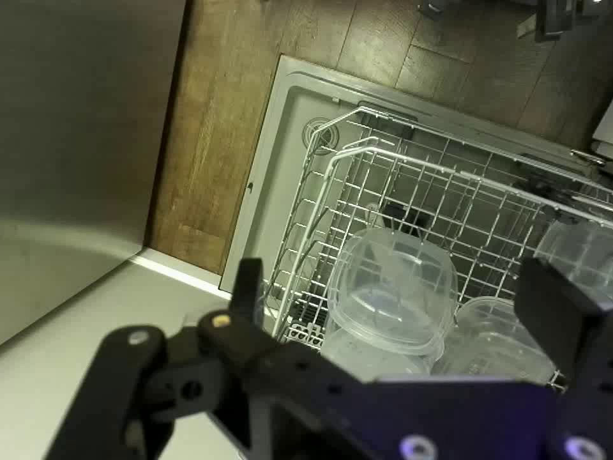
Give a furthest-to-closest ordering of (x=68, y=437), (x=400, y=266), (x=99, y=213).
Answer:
(x=99, y=213) > (x=400, y=266) > (x=68, y=437)

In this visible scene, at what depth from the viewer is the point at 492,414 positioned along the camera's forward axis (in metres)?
0.09

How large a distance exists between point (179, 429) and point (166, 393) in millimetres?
819

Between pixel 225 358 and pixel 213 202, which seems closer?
pixel 225 358

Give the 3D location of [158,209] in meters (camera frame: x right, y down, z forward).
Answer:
(-0.433, -0.059, 1.370)

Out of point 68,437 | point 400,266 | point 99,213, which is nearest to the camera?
point 68,437

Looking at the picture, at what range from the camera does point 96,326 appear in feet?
3.33

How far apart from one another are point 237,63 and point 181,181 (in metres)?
0.36

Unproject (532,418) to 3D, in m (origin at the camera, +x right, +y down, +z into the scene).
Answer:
(0.042, 0.035, 0.086)

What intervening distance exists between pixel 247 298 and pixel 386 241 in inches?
21.13

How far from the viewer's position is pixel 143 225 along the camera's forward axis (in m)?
1.32

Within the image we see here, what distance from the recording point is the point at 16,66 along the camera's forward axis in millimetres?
641

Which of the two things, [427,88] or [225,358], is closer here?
[225,358]

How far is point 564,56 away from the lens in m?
1.03

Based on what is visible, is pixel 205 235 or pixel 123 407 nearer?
pixel 123 407

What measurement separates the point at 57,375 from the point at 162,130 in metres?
0.67

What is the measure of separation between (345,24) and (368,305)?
2.447ft

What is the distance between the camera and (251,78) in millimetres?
1188

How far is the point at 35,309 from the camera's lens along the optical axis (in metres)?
0.90

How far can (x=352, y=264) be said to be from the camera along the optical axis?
2.172 ft

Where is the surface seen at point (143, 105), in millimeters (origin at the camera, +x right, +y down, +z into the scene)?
(-376, -286, 1078)

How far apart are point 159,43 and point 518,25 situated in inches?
31.29

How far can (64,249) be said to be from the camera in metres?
0.94
